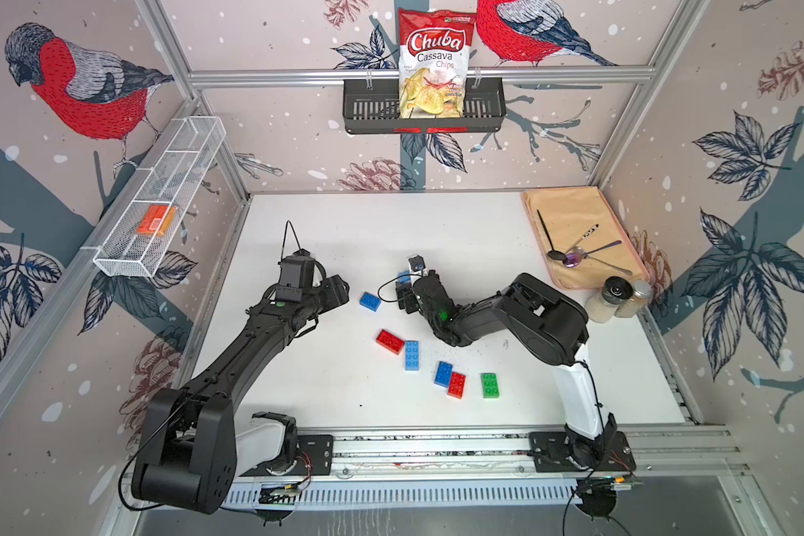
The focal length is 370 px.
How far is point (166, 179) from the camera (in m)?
0.830
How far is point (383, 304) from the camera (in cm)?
97.0
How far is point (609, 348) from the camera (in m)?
0.919
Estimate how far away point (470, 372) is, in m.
0.856
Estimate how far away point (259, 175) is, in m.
1.235
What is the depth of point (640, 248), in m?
1.043
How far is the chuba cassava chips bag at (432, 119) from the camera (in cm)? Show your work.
Actual size ≈ 14.8 cm
Edges: (402, 119), (461, 119)
Size in the image = 461 − 402 = 59 px
Depth = focal length × actual size / size in the image = 370 × 14.8 / 59 = 92.8 cm
